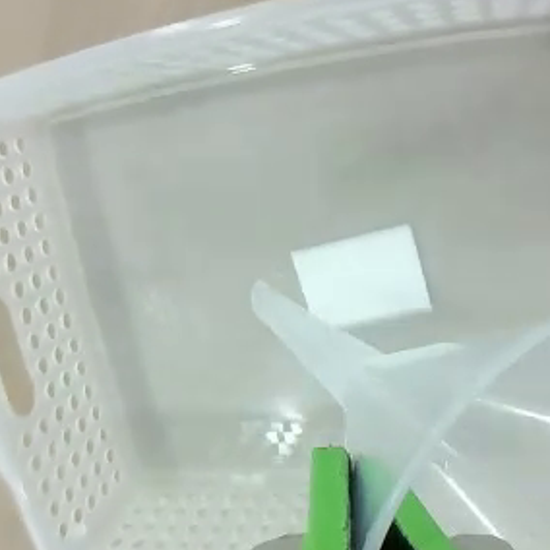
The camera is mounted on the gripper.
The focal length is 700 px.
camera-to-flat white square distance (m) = 0.282
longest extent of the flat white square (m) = 0.050
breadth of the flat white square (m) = 0.035
